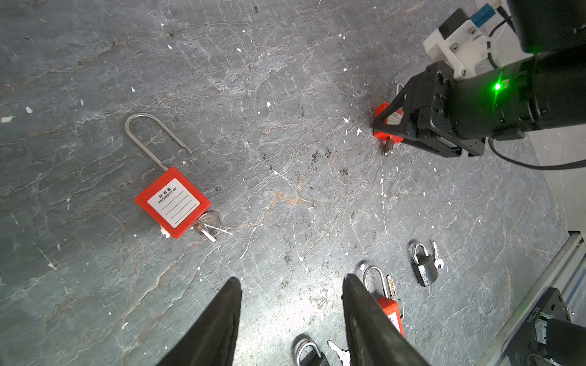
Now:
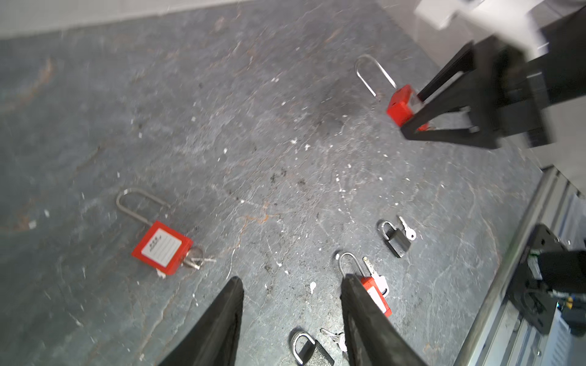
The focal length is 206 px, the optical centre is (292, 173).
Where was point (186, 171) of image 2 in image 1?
[218, 113]
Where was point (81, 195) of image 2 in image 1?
[80, 100]
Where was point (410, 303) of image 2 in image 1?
[420, 335]
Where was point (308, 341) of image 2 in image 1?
[312, 351]
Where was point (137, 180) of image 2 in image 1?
[156, 105]
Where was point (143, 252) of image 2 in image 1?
[150, 201]
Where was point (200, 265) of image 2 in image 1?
[214, 236]
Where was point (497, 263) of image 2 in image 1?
[507, 316]
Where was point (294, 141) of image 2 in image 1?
[346, 120]
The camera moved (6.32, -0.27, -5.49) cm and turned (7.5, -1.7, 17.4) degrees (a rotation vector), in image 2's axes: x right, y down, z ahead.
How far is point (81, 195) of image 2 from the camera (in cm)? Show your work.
In image 1: (80, 100)
Lens distortion: small
Corrected for the turn = (80, 100) rotated by (-7.5, 1.7, -17.4) degrees = (88, 192)
Shift in x = 88 - 81 = 7 px, too small to triangulate
Depth ≈ 24.1 cm
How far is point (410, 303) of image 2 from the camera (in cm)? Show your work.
In image 1: (420, 335)
Lens distortion: small, but non-square pixels can throw off triangulation
Depth ≈ 29.2 cm
